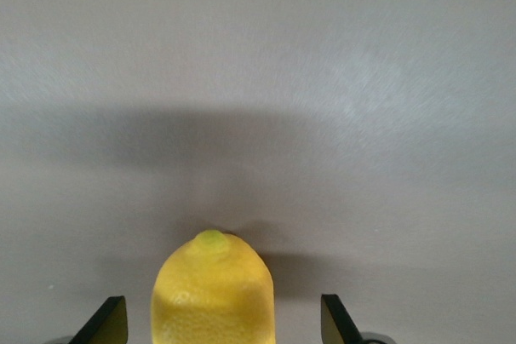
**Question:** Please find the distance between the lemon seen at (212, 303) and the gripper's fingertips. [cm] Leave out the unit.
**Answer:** 2.5

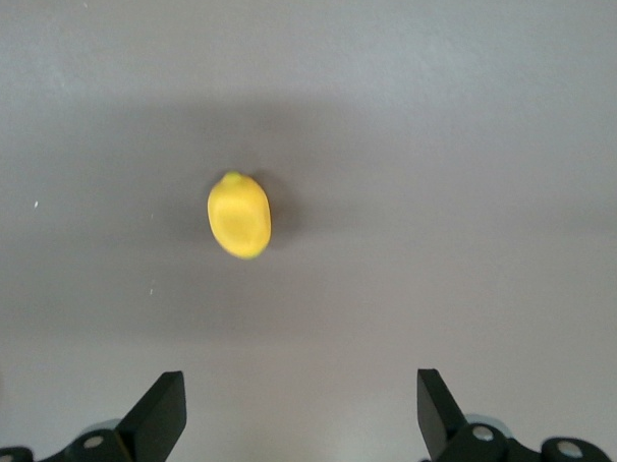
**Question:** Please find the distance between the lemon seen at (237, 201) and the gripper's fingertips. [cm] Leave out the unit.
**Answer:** 25.6

